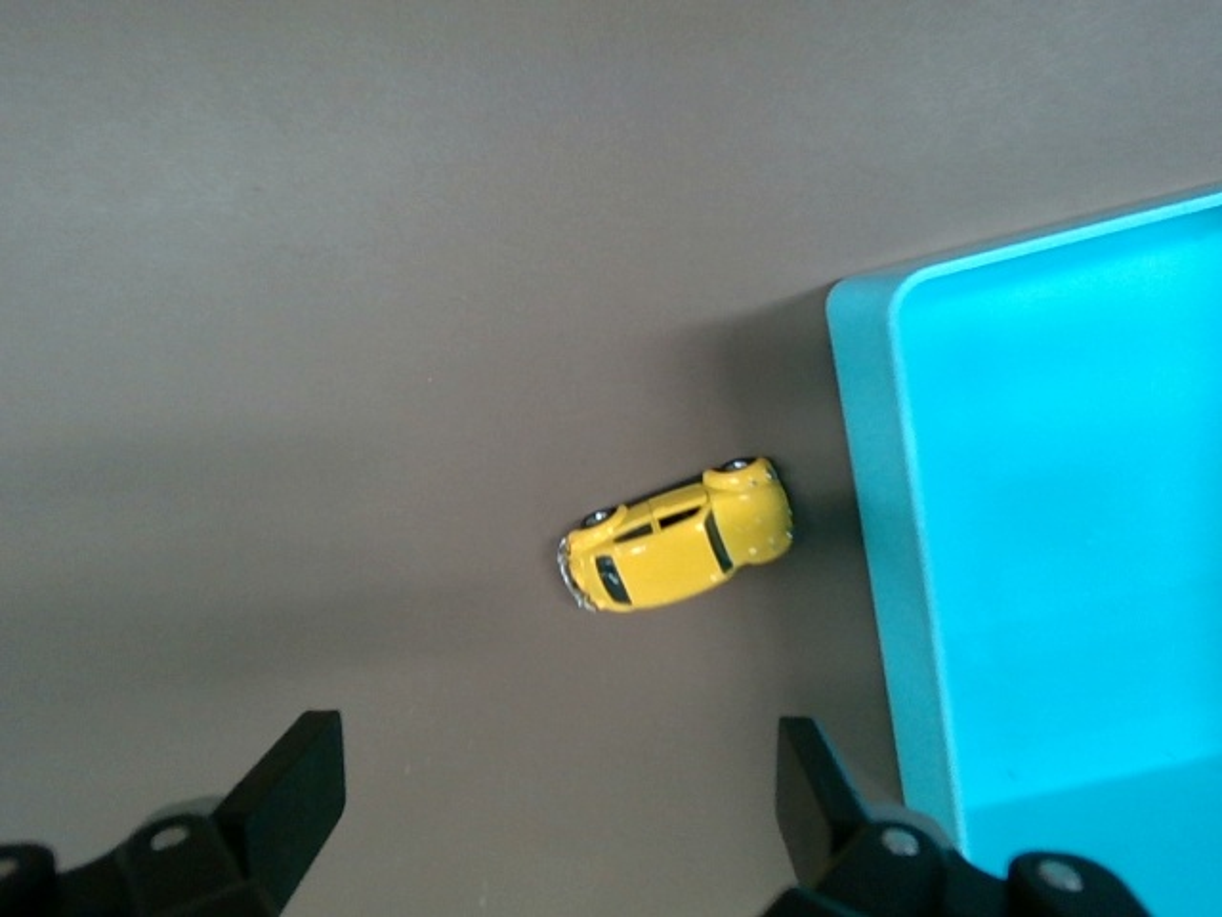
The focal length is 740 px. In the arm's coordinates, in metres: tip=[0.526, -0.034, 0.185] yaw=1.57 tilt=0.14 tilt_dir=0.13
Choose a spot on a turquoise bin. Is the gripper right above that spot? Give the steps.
Turquoise bin: at (1033, 377)
Going straight down, the gripper lands at: (580, 485)
Error right in the picture ≈ 0.210 m
Error up in the picture ≈ 0.049 m
Picture right, in the arm's axes = (cos(yaw), sin(yaw)) = (cos(1.57), sin(1.57)) = (0.001, 1.000)
Picture up, in the arm's axes = (-sin(yaw), cos(yaw)) = (-1.000, 0.001)
Move = error right · picture right + error up · picture up = 0.210 · (0.001, 1.000) + 0.049 · (-1.000, 0.001) = (-0.049, 0.210) m
Goal = tip + move = (0.526, -0.034) + (-0.049, 0.210) = (0.477, 0.176) m
Distance to move = √((-0.049)² + 0.210²) = 0.216 m
Lined up (within 0.02 m)? 0.216 ≥ 0.02, so no
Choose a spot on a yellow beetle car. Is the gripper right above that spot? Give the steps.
Yellow beetle car: at (652, 553)
Going straight down, the gripper lands at: (580, 485)
Error right in the picture ≈ 0.031 m
Error up in the picture ≈ -0.022 m
Picture right, in the arm's axes = (cos(yaw), sin(yaw)) = (cos(1.57), sin(1.57)) = (0.001, 1.000)
Picture up, in the arm's axes = (-sin(yaw), cos(yaw)) = (-1.000, 0.001)
Move = error right · picture right + error up · picture up = 0.031 · (0.001, 1.000) + (-0.022) · (-1.000, 0.001) = (0.022, 0.031) m
Goal = tip + move = (0.526, -0.034) + (0.022, 0.031) = (0.548, -0.003) m
Distance to move = √(0.022² + 0.031²) = 0.038 m
Lined up (within 0.02 m)? 0.038 ≥ 0.02, so no
